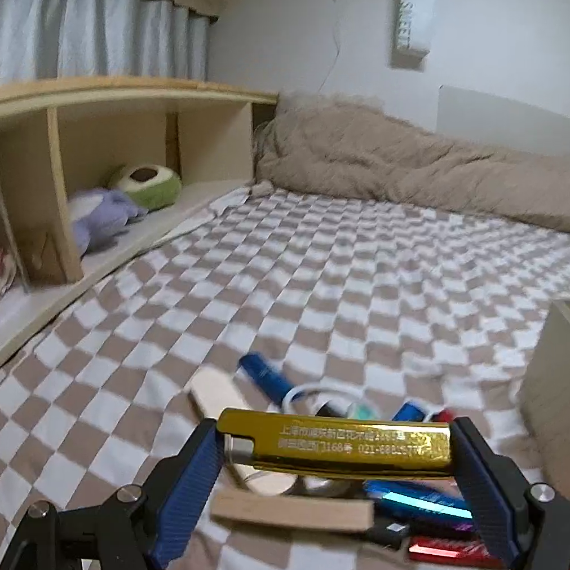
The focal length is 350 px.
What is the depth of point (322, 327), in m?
0.396
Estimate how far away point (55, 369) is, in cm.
27.0
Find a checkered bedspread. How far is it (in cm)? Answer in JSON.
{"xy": [396, 303], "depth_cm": 46.7}
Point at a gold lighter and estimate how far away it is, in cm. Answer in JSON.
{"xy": [302, 445], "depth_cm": 10.1}
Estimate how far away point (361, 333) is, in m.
0.397
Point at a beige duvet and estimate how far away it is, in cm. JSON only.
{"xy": [321, 145], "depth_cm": 88.0}
